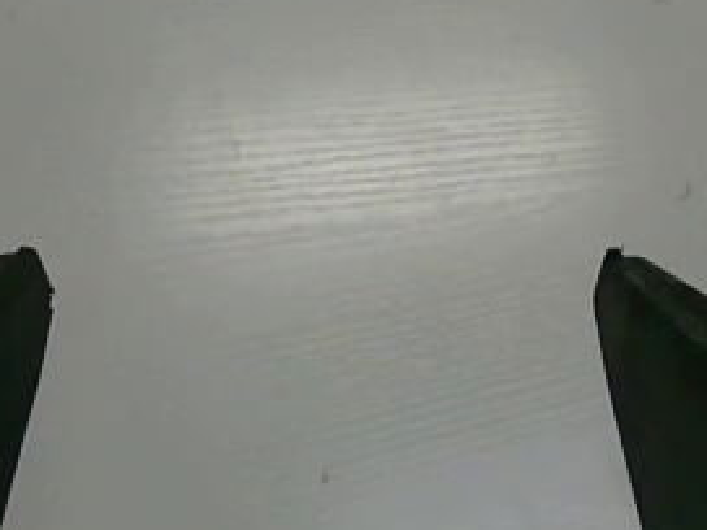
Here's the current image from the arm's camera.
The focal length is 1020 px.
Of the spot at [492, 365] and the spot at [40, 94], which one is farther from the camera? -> the spot at [492, 365]
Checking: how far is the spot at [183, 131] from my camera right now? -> 14.9 in
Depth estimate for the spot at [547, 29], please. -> 16.9 in
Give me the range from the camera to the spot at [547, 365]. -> 17.1 in
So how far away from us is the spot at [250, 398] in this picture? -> 15.4 in
